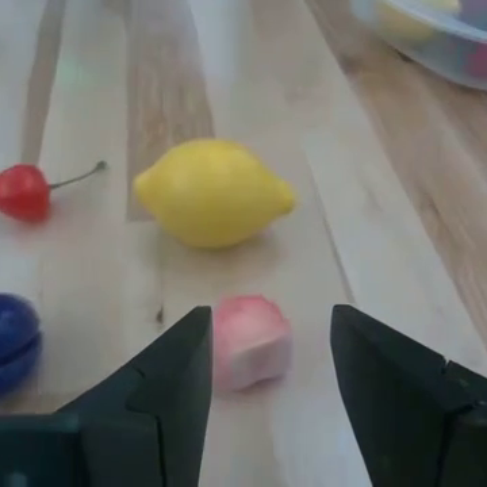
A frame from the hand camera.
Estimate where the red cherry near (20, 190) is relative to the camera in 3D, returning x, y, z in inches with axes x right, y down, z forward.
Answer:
(-3.4, -0.9, 7.2)
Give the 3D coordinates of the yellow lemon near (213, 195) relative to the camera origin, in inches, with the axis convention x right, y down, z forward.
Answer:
(-0.3, -0.7, 6.5)
